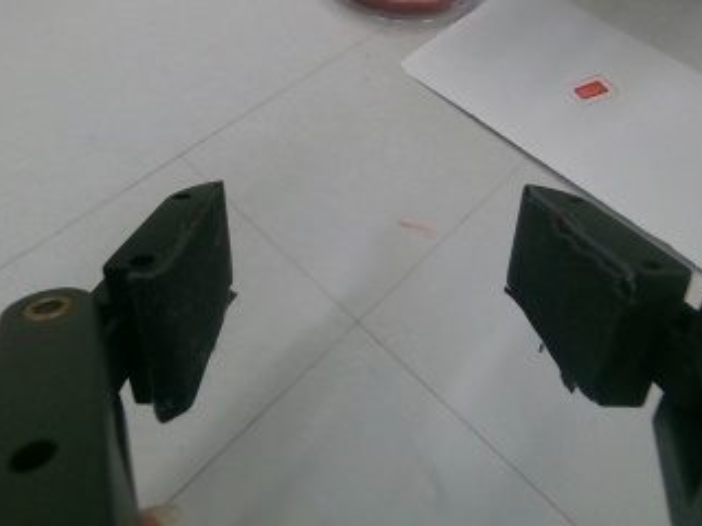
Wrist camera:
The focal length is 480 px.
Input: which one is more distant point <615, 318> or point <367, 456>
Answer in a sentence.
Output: Point <367, 456> is the farther one.
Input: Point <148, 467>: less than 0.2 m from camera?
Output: Yes
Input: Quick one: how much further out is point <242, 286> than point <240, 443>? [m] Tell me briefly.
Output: Just about 0.022 m.
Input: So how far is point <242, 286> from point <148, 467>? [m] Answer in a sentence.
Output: It's about 0.056 m.
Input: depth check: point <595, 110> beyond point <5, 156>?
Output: Yes
